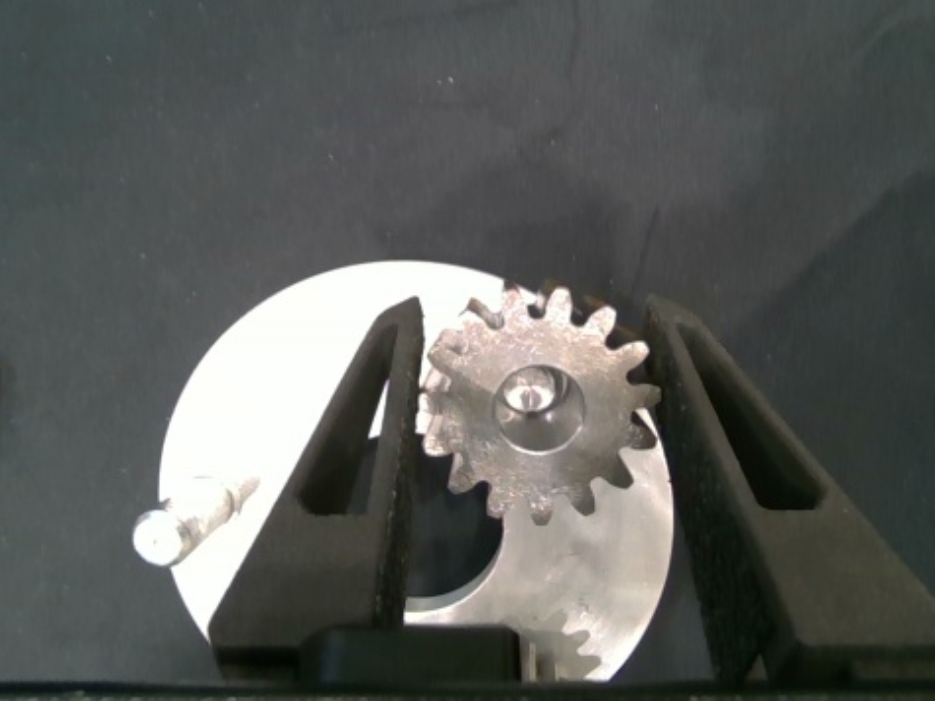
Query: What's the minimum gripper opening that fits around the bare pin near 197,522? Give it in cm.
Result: about 1.4 cm
